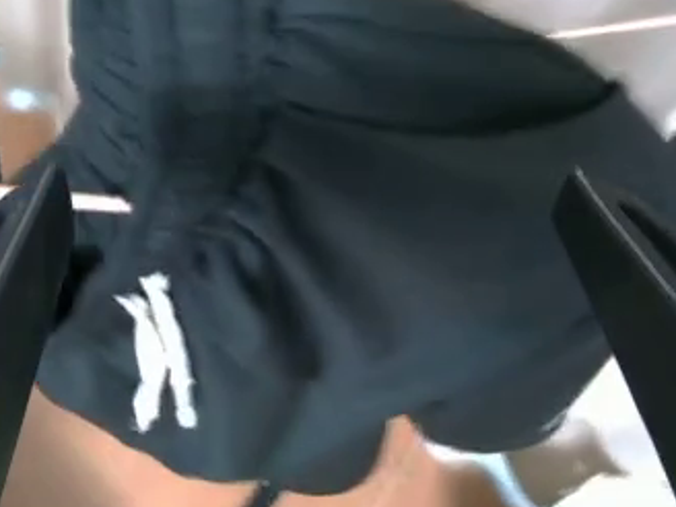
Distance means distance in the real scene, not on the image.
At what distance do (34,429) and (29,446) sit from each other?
0.03 m

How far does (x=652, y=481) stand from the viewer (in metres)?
1.07

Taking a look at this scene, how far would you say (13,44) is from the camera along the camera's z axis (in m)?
1.28

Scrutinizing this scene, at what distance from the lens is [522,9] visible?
2.102 feet

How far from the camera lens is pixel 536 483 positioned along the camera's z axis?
4.238ft

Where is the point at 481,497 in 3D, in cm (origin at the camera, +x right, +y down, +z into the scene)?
(27.5, 47.4, 134.9)

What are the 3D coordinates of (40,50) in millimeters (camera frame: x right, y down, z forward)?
(-604, -413, 1273)

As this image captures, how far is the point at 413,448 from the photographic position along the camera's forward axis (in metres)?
1.34

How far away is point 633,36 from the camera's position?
1.989ft

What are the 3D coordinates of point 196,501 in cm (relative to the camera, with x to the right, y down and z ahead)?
(-25.0, 43.6, 116.5)

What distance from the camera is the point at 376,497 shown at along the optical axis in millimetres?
1275

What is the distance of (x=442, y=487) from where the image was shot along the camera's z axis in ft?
4.37

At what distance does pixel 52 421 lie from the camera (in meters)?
1.14
